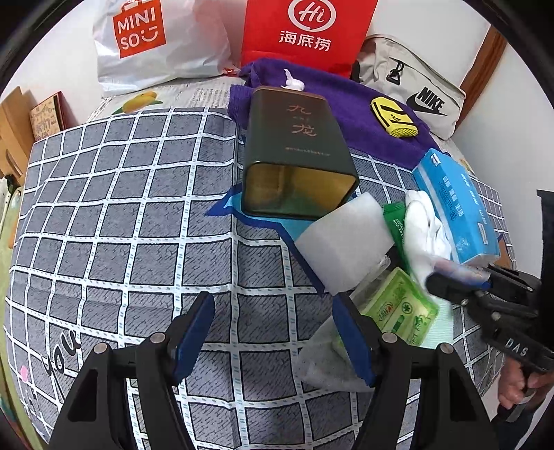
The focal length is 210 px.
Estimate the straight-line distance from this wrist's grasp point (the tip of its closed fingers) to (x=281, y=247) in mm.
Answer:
46

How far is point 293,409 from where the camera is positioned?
4.24 inches

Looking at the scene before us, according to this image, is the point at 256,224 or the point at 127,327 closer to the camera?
the point at 127,327

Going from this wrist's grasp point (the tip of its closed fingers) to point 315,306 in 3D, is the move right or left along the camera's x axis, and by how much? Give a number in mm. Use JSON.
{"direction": "right", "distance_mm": 31}

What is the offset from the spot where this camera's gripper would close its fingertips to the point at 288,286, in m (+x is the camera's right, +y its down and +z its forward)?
(0.011, -0.002, 0.020)

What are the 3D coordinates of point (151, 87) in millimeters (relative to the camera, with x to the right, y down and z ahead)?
(-215, -268, 254)

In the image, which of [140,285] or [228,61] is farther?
[228,61]

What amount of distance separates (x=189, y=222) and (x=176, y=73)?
29.1cm

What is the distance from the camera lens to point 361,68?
0.321m

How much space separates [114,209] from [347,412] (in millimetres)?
257

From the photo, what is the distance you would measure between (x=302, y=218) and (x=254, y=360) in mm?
120

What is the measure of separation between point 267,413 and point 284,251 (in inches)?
4.71

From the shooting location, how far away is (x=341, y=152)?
0.459 feet

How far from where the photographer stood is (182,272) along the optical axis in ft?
0.459

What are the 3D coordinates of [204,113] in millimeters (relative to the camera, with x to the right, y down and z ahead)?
(-81, -149, 207)

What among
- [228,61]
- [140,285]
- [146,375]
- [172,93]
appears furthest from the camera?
[228,61]

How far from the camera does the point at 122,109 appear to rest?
0.221 metres

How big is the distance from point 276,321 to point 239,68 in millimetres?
442

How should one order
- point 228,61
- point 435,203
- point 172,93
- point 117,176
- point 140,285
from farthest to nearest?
1. point 228,61
2. point 172,93
3. point 435,203
4. point 117,176
5. point 140,285

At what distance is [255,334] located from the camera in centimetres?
13.1

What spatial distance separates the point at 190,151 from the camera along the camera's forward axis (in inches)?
7.35

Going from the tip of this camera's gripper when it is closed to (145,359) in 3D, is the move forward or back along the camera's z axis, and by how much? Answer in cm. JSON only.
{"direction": "back", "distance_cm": 7.2}

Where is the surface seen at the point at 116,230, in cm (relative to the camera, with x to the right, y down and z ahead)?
(-13.4, -0.9, 14.5)

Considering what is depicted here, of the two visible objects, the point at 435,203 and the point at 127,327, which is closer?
the point at 127,327

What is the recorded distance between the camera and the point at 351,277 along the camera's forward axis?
128mm

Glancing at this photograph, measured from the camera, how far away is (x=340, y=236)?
0.447ft

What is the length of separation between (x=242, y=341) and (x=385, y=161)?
0.898ft
